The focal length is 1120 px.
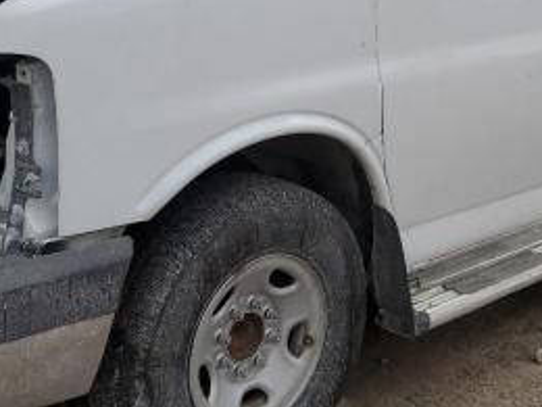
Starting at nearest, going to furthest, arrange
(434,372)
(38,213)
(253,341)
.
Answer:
(38,213) → (253,341) → (434,372)

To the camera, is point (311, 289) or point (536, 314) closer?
point (311, 289)

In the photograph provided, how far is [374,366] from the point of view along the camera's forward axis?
3936 millimetres

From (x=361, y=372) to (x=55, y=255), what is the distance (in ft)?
5.39

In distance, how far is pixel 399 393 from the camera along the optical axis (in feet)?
12.3

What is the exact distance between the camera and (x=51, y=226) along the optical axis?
252cm

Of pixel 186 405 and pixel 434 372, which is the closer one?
pixel 186 405

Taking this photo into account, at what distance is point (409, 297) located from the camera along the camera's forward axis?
3325mm

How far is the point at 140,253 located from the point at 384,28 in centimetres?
94

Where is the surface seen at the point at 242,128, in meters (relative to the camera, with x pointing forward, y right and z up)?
(2.80, -0.07, 0.19)

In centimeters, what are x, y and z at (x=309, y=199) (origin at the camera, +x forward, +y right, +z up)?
(304, 10, 1)

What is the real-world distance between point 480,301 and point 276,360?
0.73 meters

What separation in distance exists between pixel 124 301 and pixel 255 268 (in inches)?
14.7

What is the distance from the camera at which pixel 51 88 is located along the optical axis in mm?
2447

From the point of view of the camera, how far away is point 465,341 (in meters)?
4.18

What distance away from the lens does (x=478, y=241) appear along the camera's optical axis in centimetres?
369

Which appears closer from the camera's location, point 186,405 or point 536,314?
point 186,405

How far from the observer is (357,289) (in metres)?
3.24

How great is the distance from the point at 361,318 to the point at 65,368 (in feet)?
3.38

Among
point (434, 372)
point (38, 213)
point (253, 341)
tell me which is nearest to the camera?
point (38, 213)

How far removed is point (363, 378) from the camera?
383cm

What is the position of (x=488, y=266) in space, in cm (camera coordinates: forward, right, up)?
(369, 71, -20)

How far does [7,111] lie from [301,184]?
2.98 ft
